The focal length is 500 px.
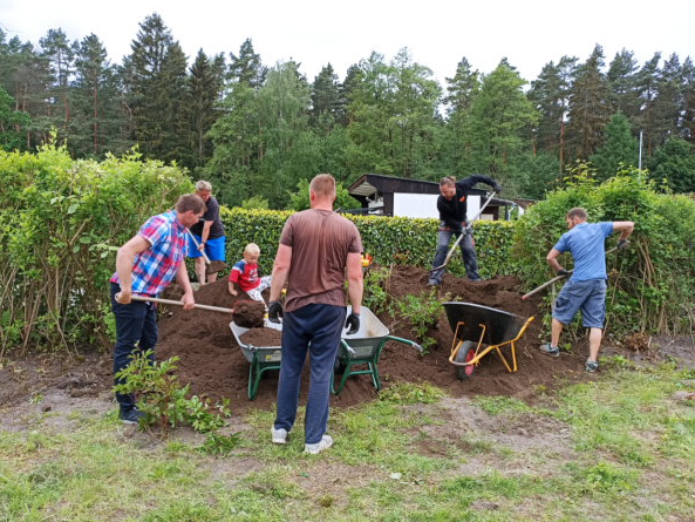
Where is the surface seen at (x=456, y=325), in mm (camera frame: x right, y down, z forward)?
(1117, 660, 5070)

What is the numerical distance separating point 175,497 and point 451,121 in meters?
43.6

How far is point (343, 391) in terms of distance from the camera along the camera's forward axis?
14.6ft

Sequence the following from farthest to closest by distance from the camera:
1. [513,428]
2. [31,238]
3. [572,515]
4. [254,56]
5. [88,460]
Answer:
[254,56]
[31,238]
[513,428]
[88,460]
[572,515]

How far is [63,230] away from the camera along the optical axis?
16.9 feet

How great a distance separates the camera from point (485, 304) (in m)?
6.46

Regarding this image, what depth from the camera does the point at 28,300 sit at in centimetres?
545

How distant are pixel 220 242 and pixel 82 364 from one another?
2.76 m

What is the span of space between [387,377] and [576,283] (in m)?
2.40

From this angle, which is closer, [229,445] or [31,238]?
[229,445]

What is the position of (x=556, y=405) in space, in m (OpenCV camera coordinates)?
(1.88, 1.30, 4.46)

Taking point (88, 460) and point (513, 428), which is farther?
point (513, 428)

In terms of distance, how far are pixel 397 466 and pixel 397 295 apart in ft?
10.5

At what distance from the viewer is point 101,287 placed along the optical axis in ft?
18.0

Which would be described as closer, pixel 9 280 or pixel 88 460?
pixel 88 460

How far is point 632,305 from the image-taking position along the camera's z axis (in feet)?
20.7

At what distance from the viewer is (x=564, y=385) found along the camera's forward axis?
197 inches

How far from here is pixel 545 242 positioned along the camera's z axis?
6319 millimetres

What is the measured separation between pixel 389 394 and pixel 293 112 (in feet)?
114

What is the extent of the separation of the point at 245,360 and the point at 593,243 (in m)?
3.88

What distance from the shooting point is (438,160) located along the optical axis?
139 ft

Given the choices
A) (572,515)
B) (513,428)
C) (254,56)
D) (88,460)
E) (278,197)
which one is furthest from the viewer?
(254,56)

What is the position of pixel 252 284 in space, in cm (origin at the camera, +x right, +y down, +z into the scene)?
(-111, 27, 580)
